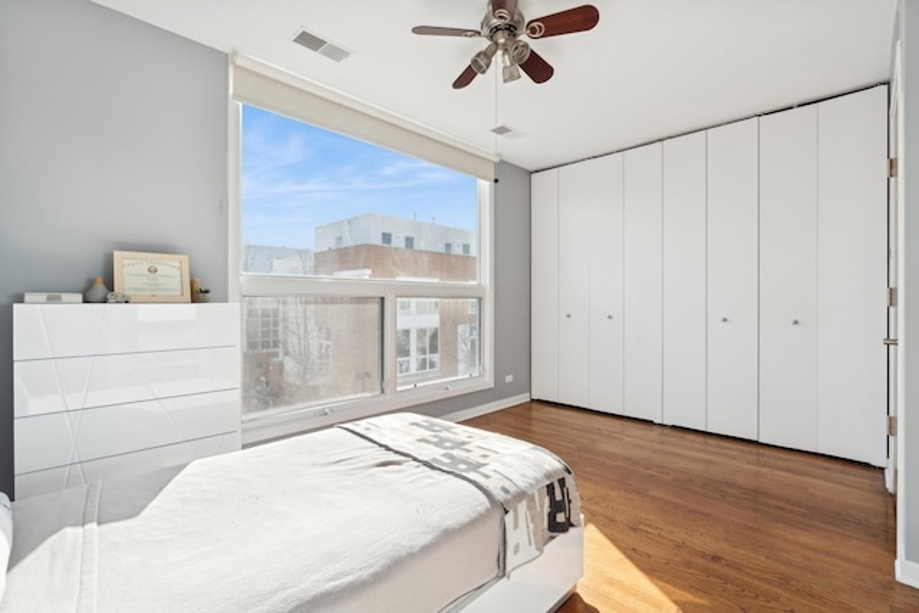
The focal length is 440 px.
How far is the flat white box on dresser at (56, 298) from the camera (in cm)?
201.6
